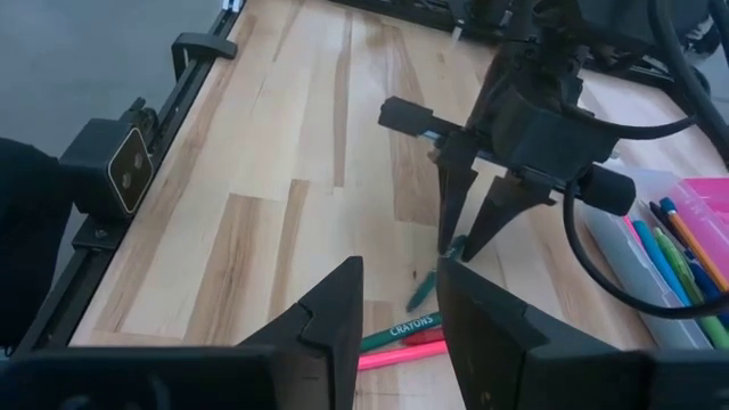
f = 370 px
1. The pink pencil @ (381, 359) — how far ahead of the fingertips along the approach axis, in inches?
3.2
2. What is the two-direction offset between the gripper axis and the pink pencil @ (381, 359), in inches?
left by 0.1 / down by 4.3
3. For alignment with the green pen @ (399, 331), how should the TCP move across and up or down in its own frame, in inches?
right by 0.4 / down by 4.0
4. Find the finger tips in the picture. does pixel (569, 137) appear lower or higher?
higher
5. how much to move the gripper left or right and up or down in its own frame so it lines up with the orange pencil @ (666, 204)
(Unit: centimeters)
right by 31.0 / down by 7.7
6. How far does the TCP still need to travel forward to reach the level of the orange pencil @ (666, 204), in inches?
10.7
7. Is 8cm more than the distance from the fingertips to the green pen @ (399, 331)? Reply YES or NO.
NO
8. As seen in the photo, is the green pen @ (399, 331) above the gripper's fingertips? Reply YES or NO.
NO
